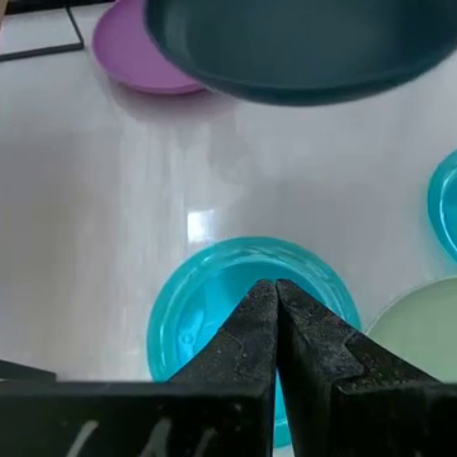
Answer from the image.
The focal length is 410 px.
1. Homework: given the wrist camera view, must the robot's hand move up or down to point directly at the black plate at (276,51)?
up
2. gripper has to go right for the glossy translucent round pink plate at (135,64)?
no
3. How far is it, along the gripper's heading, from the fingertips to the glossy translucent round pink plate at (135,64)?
39 centimeters
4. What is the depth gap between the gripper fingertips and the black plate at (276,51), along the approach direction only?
15 centimeters
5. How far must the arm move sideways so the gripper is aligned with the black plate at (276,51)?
right 1 centimeter
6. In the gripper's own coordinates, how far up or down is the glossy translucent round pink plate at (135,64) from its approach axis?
up 8 centimeters
